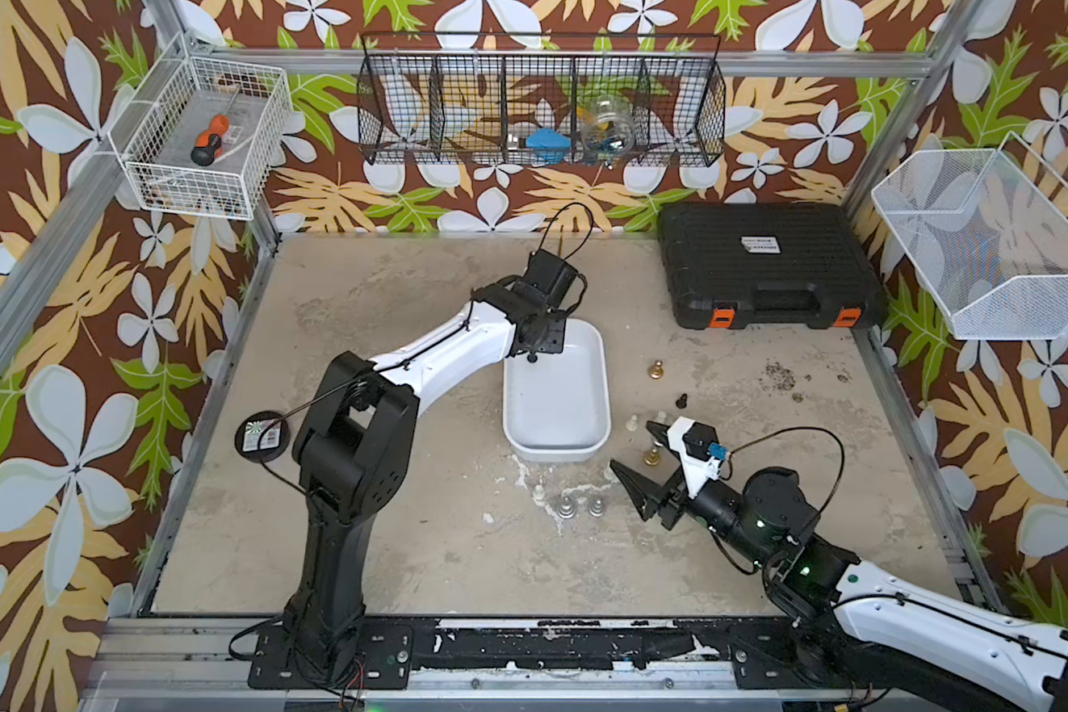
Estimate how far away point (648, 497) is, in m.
0.69
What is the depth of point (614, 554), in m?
0.84
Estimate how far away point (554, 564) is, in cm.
83.2
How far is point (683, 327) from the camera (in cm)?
107.3
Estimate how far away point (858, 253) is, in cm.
111.9
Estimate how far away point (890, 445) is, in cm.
95.2
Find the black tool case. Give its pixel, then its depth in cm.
(748, 265), 110.7 cm
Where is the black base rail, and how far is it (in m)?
(762, 652), 0.757 m
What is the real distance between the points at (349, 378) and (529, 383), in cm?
50.7
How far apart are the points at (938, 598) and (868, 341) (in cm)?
66.9
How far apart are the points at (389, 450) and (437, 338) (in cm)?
13.2
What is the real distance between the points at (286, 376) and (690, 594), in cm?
73.1
